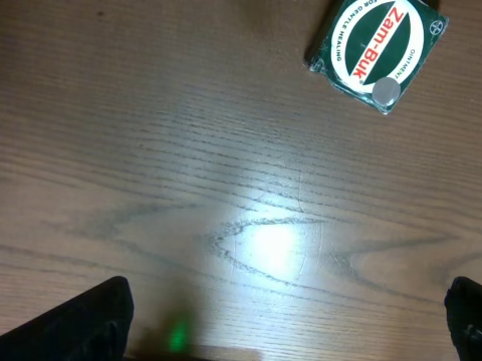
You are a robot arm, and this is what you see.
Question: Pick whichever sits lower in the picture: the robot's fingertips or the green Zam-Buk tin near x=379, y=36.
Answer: the robot's fingertips

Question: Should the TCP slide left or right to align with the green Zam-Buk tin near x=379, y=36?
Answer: right

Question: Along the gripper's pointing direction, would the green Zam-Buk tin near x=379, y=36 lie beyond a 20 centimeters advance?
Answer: no

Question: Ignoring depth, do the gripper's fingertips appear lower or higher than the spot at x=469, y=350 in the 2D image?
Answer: higher

